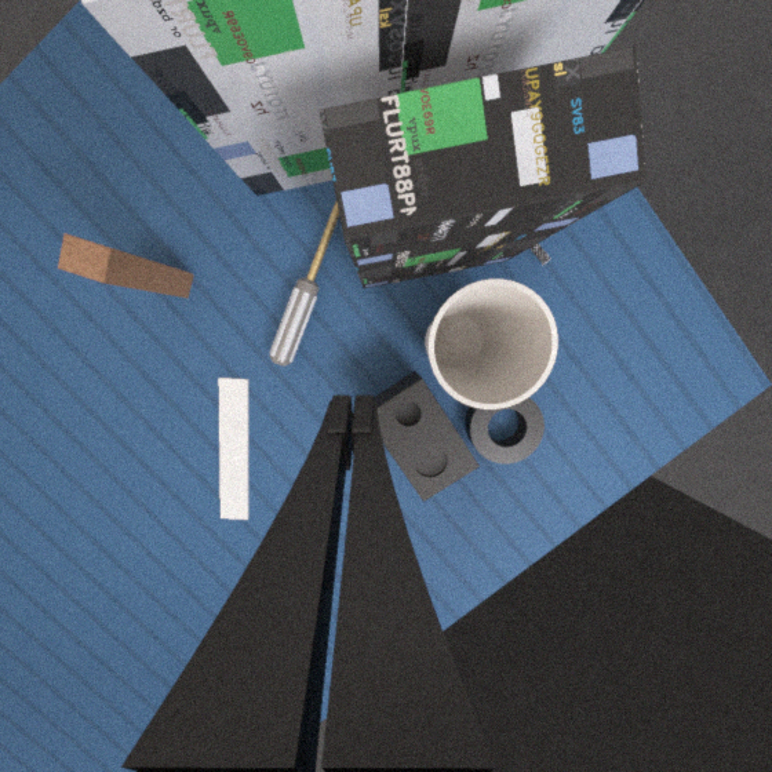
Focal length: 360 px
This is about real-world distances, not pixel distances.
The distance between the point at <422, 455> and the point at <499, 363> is 8.6 cm.
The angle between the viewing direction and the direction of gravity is 8°.
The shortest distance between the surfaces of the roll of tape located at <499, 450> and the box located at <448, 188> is 10.1 cm.
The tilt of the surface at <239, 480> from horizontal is 0°.
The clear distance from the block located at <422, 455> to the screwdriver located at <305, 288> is 6.9 cm.
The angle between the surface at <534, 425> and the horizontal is 2°.
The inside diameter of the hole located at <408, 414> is 1.8 cm.
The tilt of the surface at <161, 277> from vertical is 0°.
